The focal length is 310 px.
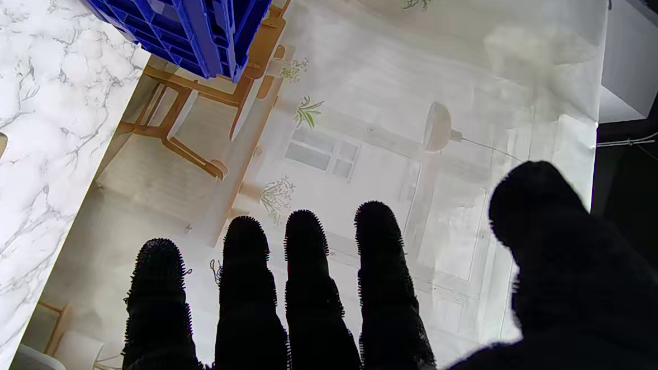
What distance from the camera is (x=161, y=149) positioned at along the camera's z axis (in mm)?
635

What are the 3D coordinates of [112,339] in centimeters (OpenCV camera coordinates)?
(-35.4, 25.3, 48.4)

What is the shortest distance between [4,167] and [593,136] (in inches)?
47.06

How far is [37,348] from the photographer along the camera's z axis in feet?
1.517

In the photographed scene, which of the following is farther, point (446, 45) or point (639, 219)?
point (639, 219)

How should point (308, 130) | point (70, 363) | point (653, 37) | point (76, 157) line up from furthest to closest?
point (653, 37) → point (308, 130) → point (70, 363) → point (76, 157)

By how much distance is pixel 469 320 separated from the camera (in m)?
0.644

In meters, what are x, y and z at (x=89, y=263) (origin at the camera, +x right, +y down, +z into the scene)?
(-0.407, 0.133, 0.502)

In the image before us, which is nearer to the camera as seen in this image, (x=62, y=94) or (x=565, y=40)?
(x=62, y=94)

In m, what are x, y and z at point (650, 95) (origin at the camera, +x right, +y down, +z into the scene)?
(1.779, -0.494, 1.710)

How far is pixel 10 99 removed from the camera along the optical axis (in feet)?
0.775

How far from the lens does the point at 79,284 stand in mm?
487

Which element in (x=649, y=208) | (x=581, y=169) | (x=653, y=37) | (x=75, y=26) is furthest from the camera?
(x=649, y=208)

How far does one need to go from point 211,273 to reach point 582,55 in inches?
47.38

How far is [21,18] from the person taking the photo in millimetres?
215

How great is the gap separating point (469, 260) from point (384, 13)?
661 millimetres

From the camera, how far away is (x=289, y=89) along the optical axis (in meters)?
0.699

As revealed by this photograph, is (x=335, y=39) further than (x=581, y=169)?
No

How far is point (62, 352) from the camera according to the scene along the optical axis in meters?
0.469

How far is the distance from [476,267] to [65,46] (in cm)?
75.4

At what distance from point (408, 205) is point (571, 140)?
0.527 metres

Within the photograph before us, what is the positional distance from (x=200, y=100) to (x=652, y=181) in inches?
99.70

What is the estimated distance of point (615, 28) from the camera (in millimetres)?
1601
